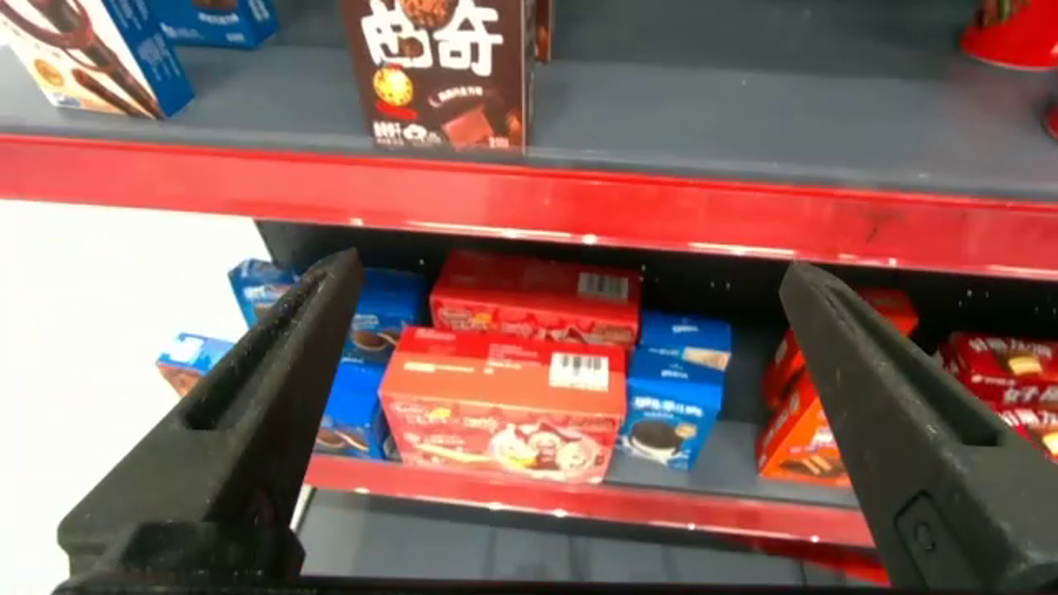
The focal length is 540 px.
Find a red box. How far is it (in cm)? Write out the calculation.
Location: (505, 405)
Endpoints: (379, 394), (624, 416)
Apparent span = sqrt((624 - 379)**2 + (416 - 394)**2) = 246 px
Real span ~ 22.9 cm
Depth = focal length * real span / apparent span = 540 * 22.9 / 246 = 50.3 cm
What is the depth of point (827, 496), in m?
0.593
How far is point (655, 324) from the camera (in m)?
0.569
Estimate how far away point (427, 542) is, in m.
0.942
